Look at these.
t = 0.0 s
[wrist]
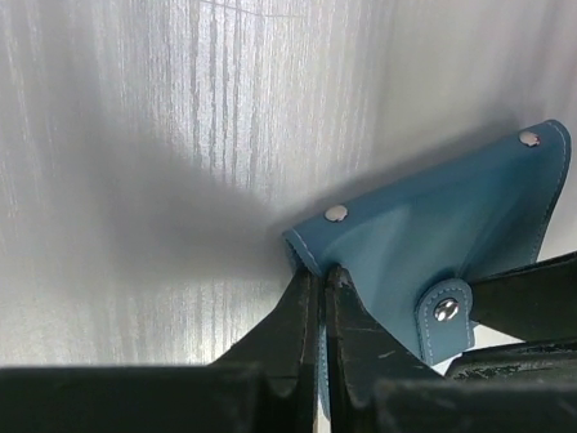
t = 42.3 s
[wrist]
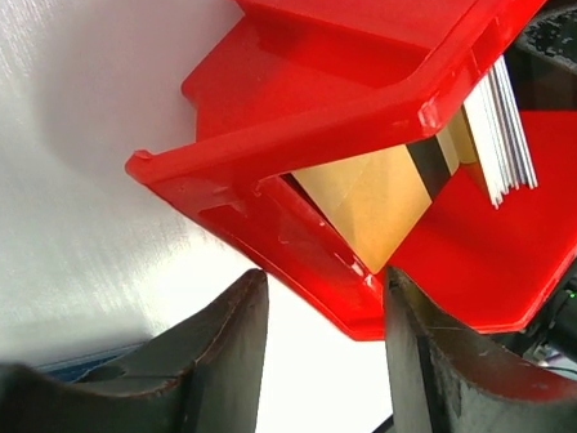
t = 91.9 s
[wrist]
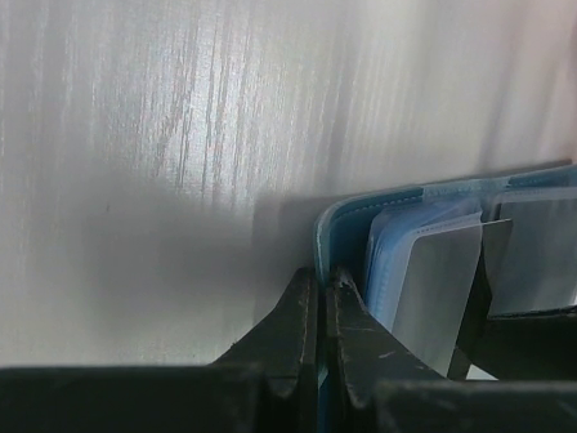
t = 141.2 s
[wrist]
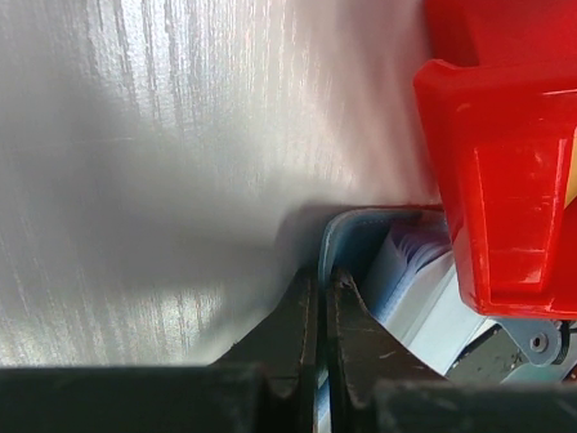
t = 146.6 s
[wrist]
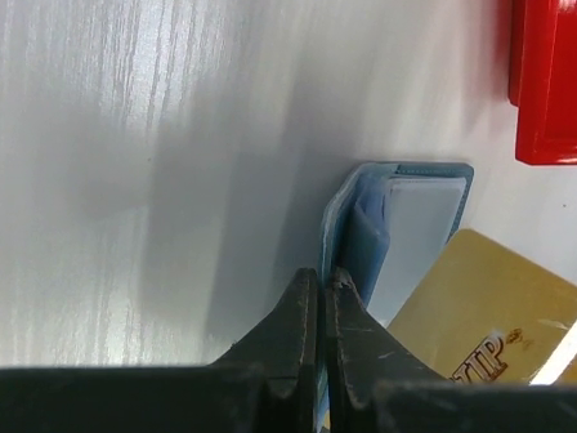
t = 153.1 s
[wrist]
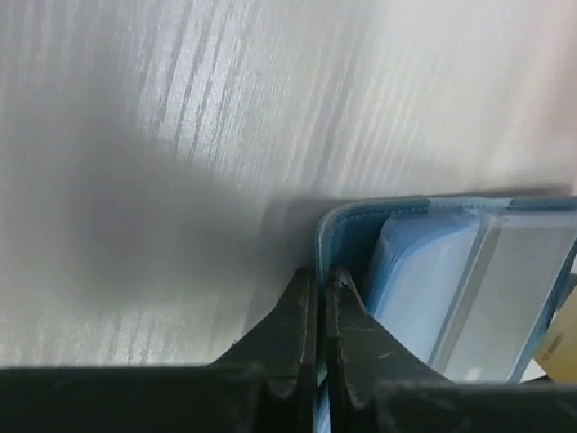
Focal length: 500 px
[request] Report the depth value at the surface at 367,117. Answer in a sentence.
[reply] Its depth is about 134 mm.
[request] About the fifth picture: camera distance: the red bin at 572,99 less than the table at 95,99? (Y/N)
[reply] N
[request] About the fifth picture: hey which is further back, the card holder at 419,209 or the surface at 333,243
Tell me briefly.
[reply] The card holder at 419,209, I'd say.
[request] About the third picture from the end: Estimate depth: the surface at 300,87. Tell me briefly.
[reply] Depth: 105 mm.
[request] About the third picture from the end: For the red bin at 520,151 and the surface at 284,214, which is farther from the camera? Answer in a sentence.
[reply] The more distant is the surface at 284,214.
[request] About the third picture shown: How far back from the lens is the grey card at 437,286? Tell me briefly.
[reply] 158 mm from the camera.
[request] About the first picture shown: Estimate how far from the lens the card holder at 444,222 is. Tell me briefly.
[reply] 154 mm.
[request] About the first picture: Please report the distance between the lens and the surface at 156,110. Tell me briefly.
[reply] Maybe 108 mm.
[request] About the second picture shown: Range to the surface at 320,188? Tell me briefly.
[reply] Somewhere near 139 mm.
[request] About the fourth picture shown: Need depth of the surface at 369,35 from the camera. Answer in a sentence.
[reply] The depth is 109 mm.
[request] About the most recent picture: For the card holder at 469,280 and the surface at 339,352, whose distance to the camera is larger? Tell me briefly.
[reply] Looks like the card holder at 469,280.
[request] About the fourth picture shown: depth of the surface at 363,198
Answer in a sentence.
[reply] I'd say 145 mm.
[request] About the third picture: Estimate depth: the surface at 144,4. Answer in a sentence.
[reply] The camera is 103 mm from the surface at 144,4.
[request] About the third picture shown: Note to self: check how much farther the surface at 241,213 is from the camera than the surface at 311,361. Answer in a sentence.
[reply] I'd say 51 mm.
